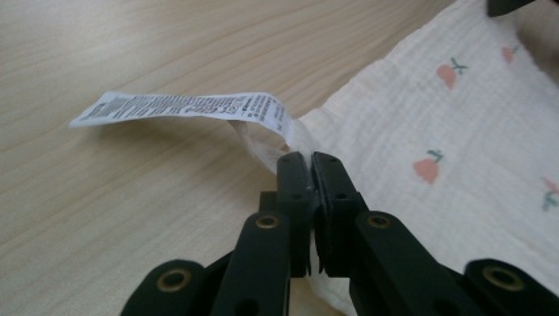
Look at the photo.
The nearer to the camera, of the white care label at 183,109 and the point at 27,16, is the white care label at 183,109.
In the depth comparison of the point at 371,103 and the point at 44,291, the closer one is the point at 44,291.
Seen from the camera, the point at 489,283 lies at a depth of 5.3 cm.
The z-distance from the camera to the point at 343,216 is 7.6 cm.
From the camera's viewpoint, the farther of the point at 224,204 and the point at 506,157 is the point at 506,157.
